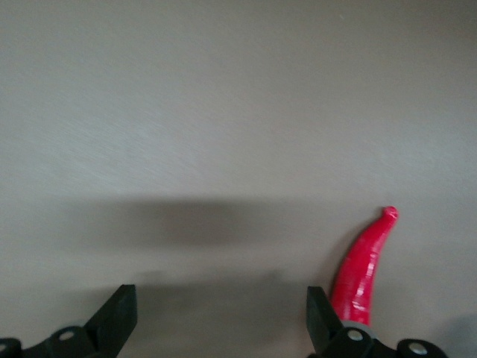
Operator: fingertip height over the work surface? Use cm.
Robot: 2.8cm.
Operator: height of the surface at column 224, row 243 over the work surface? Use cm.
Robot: 0.0cm.
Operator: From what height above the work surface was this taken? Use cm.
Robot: 19.0cm.
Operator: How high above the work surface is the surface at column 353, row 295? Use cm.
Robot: 1.7cm.
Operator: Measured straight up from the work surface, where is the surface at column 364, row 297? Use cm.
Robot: 1.9cm.
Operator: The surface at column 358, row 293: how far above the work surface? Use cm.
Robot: 1.8cm.
